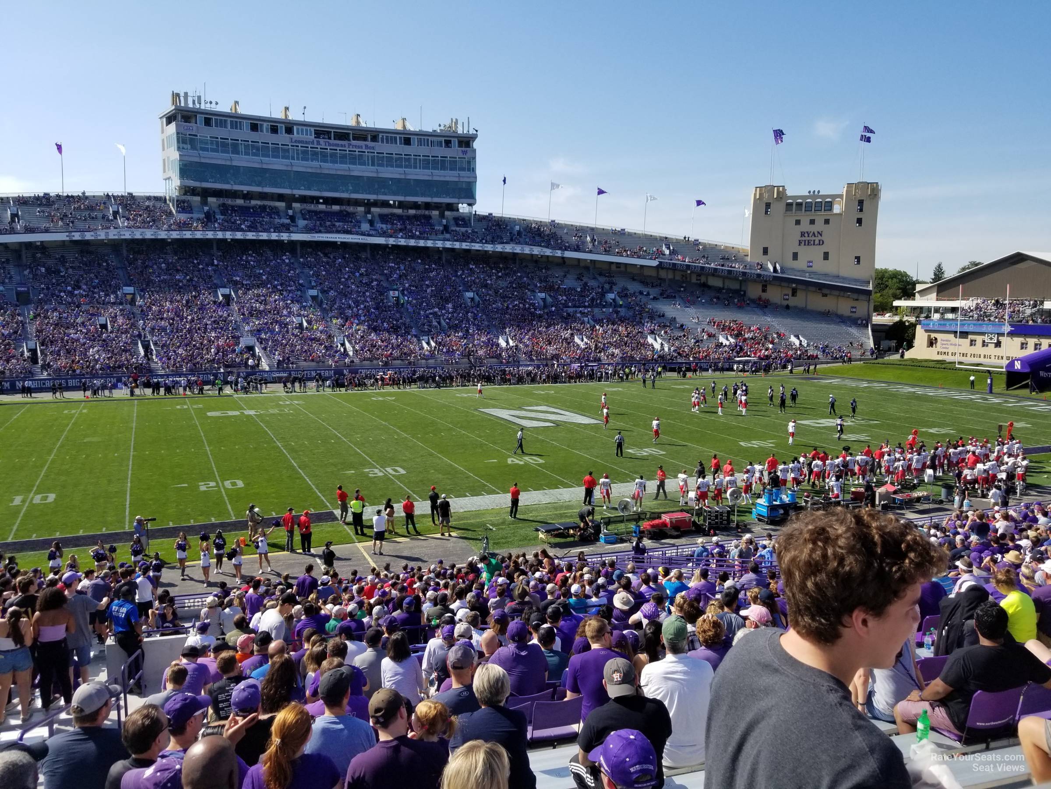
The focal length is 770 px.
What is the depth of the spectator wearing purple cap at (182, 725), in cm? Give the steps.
Edges: (182, 692), (182, 757)
Actual size ≈ 36.0 cm
Apparent size = 757 - 692 = 65 px
Depth = focal length × actual size / apparent size = 770 × 36.0 / 65 = 426.5 cm
